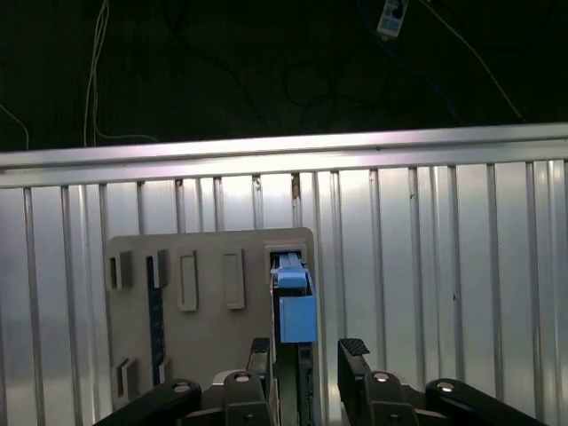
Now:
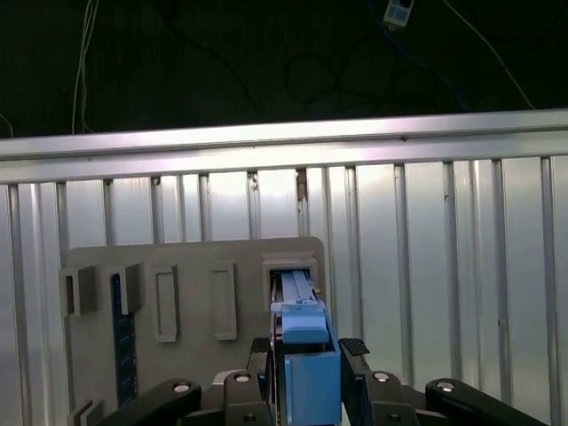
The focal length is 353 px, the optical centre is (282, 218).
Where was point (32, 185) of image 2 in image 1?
[79, 187]
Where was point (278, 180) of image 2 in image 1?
[276, 182]
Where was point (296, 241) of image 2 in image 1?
[291, 231]
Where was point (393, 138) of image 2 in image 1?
[369, 148]
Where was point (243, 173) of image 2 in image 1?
[249, 177]
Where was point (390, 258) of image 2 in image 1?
[366, 245]
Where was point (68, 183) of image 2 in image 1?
[109, 184]
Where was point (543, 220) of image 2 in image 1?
[489, 215]
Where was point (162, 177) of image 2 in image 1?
[184, 180]
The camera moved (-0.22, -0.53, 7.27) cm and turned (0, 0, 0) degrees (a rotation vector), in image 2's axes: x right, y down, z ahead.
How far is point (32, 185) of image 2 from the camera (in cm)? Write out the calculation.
Match in image 1: (79, 187)
Lens distortion: small
Corrected for the turn = (79, 187) rotated by (0, 0, 0) degrees = (79, 187)
Disparity in x = 79 - 32 = 47 px
Pixels from centre = 79 - 282 = -203 px
Depth = (focal length * move right - pixels from centre * move ahead) / disparity = (353 * (-0.22) - (-203) * 7.27) / 47 = (-77.66 - (-1475.81)) / 47 = 1398.15 / 47 = 29.7 cm
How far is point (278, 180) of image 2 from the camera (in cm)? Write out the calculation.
Match in image 1: (276, 182)
Lens distortion: small
Corrected for the turn = (276, 182) rotated by (0, 0, 0) degrees = (276, 182)
Disparity in x = 276 - 278 = -2 px, too small to triangulate
Estimated depth ≈ 28.9 cm
